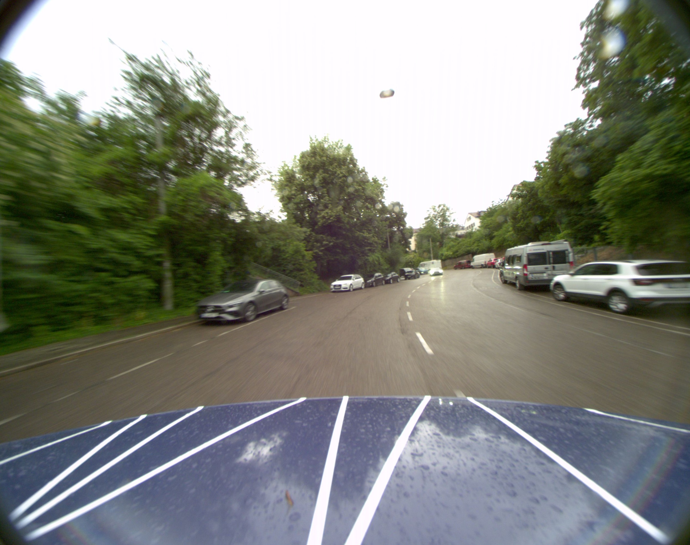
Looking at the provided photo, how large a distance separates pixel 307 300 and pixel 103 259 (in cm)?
974

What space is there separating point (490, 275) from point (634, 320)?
19865mm

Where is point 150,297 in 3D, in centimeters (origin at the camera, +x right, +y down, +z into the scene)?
(-748, 87, 923)

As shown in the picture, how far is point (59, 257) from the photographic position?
6673 millimetres

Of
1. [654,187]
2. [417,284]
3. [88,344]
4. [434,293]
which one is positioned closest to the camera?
[88,344]

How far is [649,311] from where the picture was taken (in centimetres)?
642

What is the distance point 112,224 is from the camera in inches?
336

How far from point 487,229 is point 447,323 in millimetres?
58579

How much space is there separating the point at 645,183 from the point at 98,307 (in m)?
17.3

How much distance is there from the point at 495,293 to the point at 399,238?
31977 mm

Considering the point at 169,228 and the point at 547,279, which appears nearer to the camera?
the point at 169,228

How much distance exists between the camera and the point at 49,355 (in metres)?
5.50

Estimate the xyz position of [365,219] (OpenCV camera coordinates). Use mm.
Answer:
(2640, -7655, 33110)

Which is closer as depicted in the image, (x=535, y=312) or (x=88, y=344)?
(x=88, y=344)

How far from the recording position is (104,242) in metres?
7.89

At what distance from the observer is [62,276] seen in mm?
6621

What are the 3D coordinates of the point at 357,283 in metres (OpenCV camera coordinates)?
(0.97, 0.69, 21.45)

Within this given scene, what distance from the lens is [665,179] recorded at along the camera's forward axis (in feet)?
23.6

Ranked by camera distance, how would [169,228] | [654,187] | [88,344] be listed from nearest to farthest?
[88,344]
[654,187]
[169,228]

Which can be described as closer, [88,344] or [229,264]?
[88,344]

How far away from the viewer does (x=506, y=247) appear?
161ft

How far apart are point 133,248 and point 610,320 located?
1519 centimetres

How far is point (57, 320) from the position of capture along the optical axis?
21.5 feet
